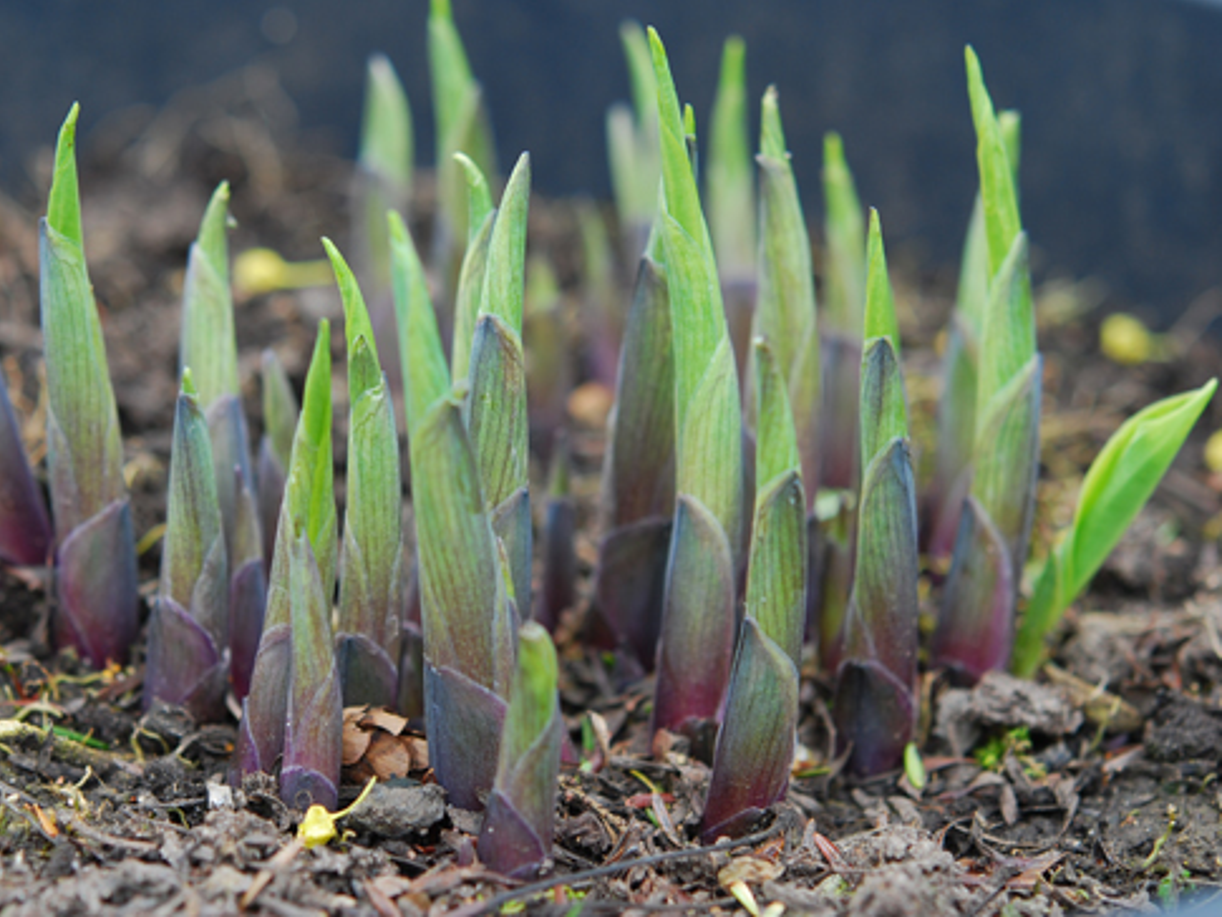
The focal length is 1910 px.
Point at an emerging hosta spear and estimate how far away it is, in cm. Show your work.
Pixel: (699, 444)
Endpoints: (653, 31), (704, 716)
Apparent span = sqrt((704 - 653)**2 + (716 - 31)**2) = 687 px
True span ~ 12.6 cm
Distance from the camera = focal length * true span / apparent span = 1910 * 12.6 / 687 = 35.0 cm
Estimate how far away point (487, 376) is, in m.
0.34
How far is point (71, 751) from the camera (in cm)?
36.4
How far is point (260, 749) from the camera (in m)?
0.35
